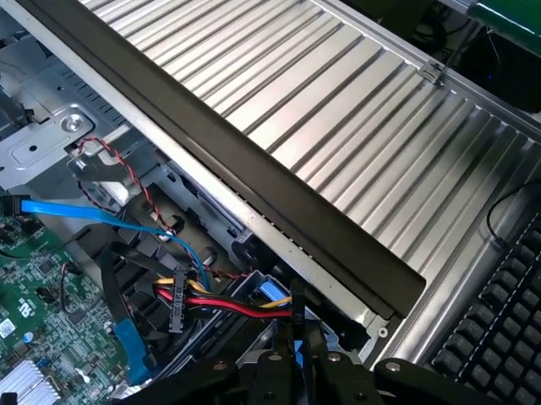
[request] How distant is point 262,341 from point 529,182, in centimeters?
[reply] It comes to 41.9 centimeters.
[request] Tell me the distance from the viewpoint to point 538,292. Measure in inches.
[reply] Roughly 12.7 inches.
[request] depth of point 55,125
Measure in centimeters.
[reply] 28.4 centimeters from the camera.
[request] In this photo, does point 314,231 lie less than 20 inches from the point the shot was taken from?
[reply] Yes
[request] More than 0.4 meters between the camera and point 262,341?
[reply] No
